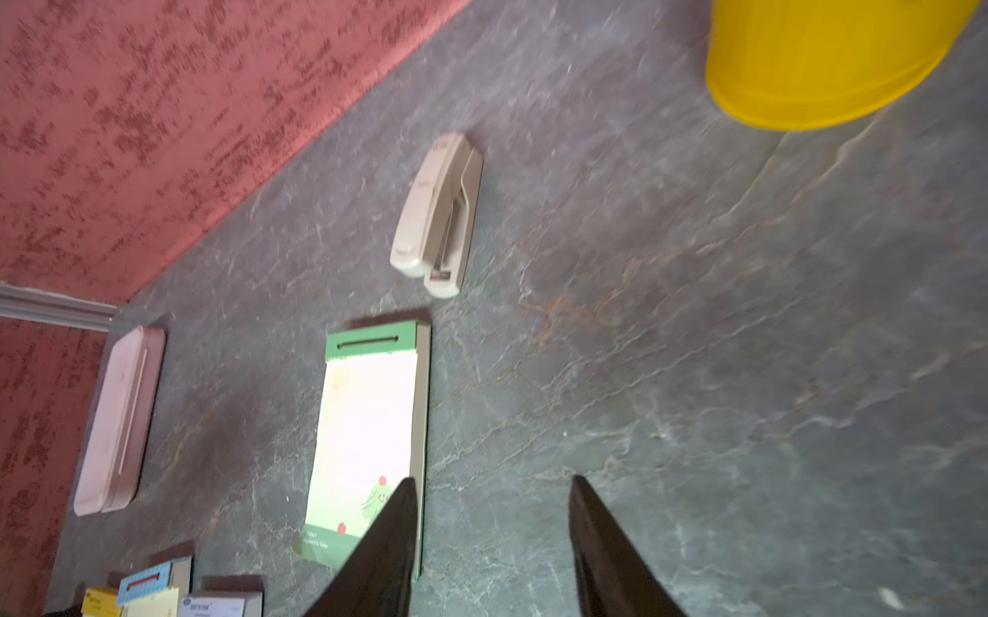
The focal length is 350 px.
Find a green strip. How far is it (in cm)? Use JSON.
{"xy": [392, 337], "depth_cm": 24.3}
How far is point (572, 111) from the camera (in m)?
0.236
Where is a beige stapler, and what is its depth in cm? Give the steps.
Position in the image: (430, 249)
Opposite edges: (424, 278), (454, 133)
Span in the image = √((454 − 424)² + (278 − 133)²) = 148 px
Actual span ≈ 10.0 cm
Depth = focal length × actual span / span in the image = 350 × 10.0 / 148 = 23.6 cm
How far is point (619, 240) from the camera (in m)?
0.198
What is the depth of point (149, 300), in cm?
53.7
